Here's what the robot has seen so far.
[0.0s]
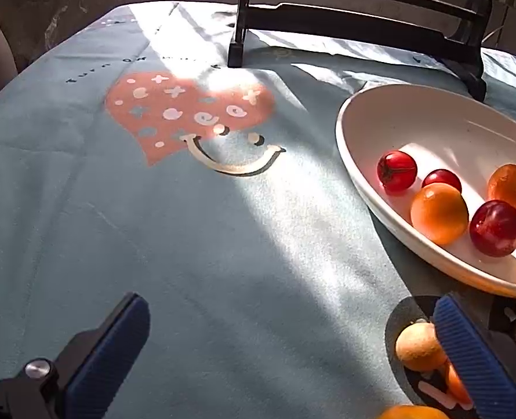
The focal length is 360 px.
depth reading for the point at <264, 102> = 32.5 centimeters.
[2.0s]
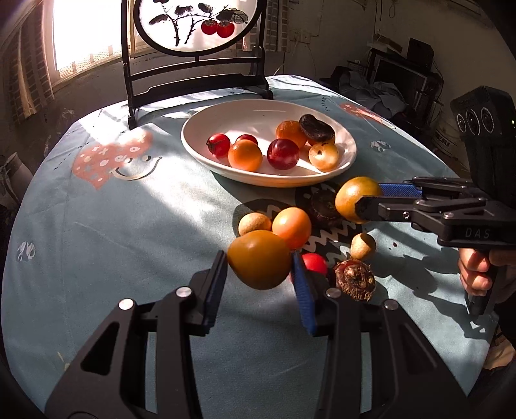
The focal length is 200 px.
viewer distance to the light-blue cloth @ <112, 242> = 15.6 centimeters.
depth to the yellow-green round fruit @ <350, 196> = 14.5 centimeters.
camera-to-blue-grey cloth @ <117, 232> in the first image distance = 20.5 centimeters.
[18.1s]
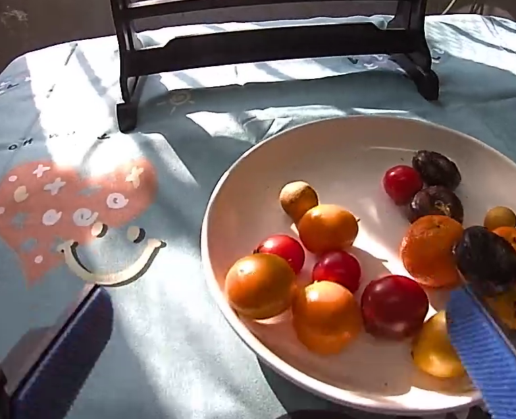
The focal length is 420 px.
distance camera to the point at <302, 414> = 20.5 centimeters.
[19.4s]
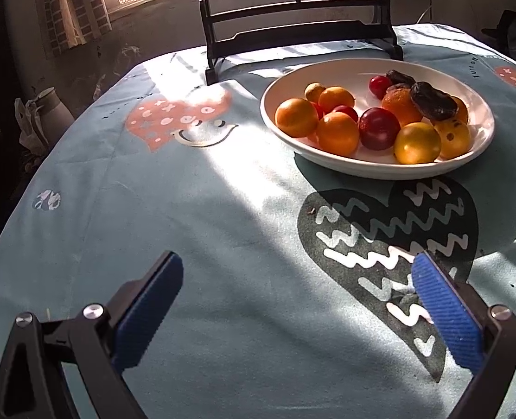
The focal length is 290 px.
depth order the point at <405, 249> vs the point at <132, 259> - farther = The point at <132, 259>.
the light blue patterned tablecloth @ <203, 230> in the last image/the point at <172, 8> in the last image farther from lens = The point at <172, 8> in the last image.
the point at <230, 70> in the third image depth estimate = 49.7 centimeters.
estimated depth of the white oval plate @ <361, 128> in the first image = 28.2 centimeters.
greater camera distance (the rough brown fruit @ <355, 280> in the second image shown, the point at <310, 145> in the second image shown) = The point at <310, 145> in the second image shown.
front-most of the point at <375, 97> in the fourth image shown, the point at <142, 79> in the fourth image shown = The point at <375, 97> in the fourth image shown.
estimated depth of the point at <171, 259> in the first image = 19.8 centimeters.
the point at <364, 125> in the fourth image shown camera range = 22.5 centimeters.
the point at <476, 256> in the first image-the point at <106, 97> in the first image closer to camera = The point at <476, 256> in the first image.
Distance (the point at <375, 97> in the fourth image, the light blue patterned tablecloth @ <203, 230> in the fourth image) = 26.3 centimeters.
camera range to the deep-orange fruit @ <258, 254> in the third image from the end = 10.7 centimeters.
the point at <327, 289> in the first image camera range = 19.4 centimeters.
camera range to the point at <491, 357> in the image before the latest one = 8.5 centimeters.
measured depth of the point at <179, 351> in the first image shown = 16.3 centimeters.
